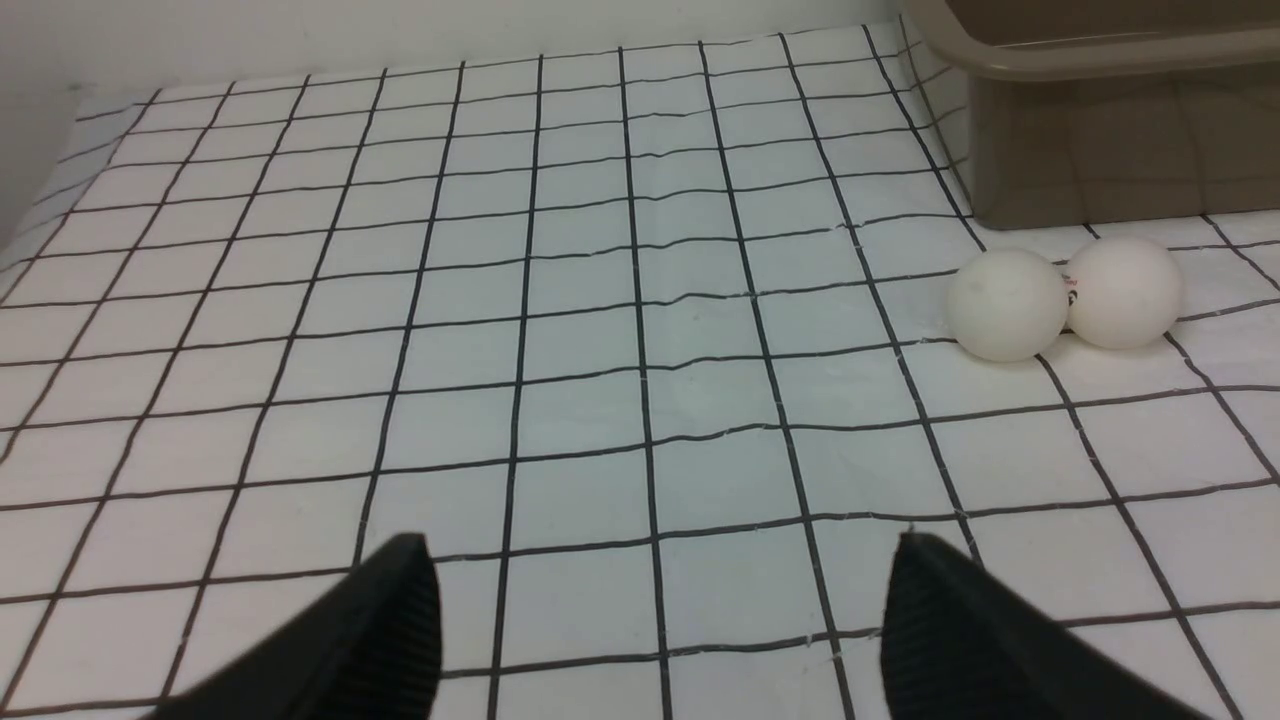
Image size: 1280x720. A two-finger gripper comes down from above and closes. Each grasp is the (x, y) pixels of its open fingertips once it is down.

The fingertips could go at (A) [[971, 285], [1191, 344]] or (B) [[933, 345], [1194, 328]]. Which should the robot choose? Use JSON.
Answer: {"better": "B", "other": "blocked"}

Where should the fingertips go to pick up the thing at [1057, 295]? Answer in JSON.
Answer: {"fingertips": [[926, 329], [1193, 331]]}

